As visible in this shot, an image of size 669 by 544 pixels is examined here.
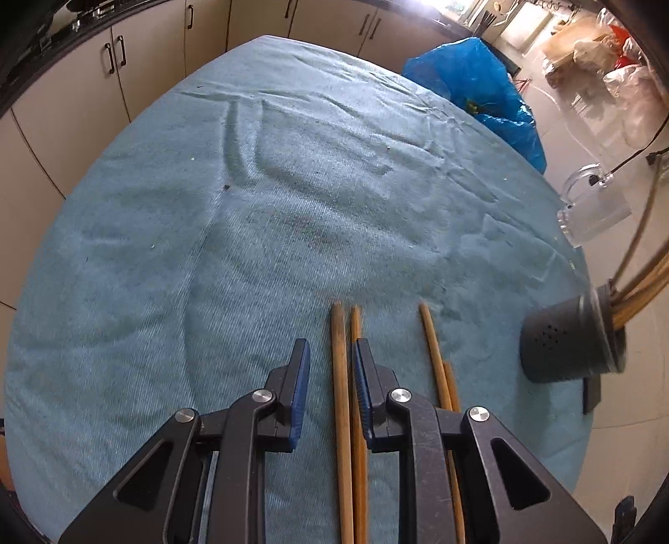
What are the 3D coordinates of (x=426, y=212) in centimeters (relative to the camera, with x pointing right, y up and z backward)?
(7.9, 5.6, -20.0)

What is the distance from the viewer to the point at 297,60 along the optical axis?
24.6cm

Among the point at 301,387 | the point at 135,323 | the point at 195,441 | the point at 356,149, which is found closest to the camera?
the point at 195,441

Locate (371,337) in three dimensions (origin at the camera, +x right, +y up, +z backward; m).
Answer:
(0.023, -0.035, -0.150)

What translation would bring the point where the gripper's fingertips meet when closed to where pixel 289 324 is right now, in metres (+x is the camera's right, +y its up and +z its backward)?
(-0.024, 0.010, -0.008)

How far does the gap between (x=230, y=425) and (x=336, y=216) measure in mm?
143

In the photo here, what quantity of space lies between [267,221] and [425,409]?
0.446 feet

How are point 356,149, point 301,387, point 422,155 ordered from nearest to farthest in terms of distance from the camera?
point 301,387 < point 356,149 < point 422,155

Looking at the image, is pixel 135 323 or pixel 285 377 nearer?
pixel 285 377

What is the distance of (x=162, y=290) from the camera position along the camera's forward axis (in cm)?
12.3

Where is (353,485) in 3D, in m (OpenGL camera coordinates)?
(0.012, -0.119, -0.114)

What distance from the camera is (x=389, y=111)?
24.5 cm

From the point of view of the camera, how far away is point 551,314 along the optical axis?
6.51 inches

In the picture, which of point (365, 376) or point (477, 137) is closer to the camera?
point (365, 376)

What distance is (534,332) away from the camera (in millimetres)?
177

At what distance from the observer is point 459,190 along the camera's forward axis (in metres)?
0.228

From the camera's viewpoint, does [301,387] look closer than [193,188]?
Yes

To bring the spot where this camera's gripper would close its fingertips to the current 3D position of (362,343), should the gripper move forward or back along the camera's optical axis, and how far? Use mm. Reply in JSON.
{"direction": "back", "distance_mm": 19}

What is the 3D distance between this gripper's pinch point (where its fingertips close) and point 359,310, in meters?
0.031

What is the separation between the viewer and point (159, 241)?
0.131 m

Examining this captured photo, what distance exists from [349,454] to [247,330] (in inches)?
3.52

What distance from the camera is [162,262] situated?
128 mm

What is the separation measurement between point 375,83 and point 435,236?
0.786ft

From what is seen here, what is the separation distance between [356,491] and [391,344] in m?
0.096

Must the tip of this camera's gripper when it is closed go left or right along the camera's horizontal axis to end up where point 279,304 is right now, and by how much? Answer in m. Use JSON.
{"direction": "left", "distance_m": 0.029}

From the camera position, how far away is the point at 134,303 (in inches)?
4.53

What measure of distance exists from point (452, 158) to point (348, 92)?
14.2cm
